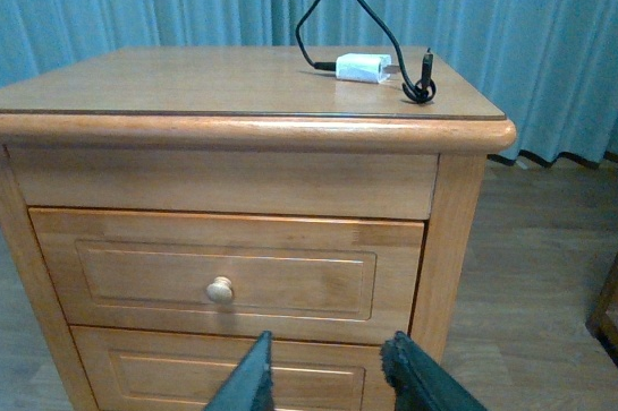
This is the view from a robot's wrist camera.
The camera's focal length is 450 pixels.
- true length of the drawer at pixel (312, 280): 36.3 cm
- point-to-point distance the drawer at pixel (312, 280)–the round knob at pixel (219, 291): 8.8 cm
